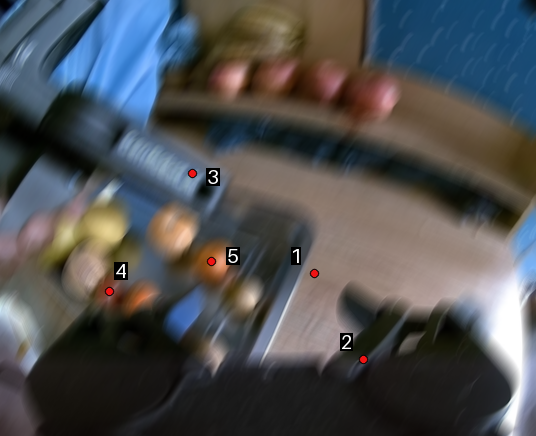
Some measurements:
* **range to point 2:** 2 in.
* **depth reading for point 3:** 4 in.
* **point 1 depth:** 9 in.
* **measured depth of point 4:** 8 in.
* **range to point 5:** 8 in.
